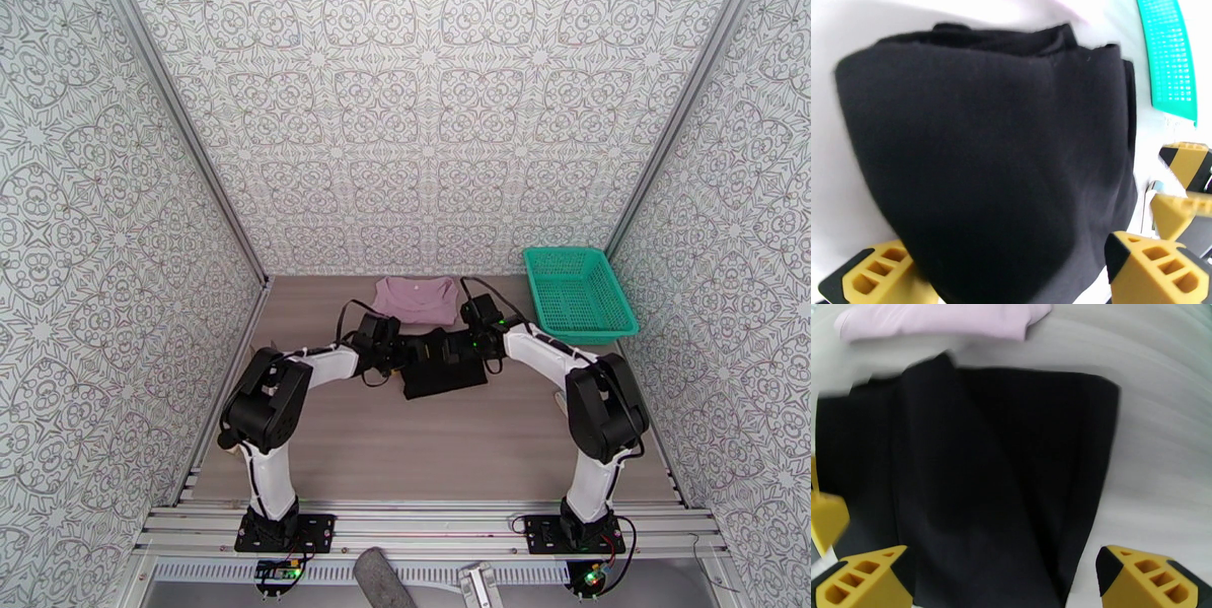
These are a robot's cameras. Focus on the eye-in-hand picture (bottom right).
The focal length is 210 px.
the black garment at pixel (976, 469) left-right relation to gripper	Left.
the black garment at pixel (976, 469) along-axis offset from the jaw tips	0.07 m.
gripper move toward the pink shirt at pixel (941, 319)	Left: 0.06 m / up: 0.13 m / forward: 0.12 m.
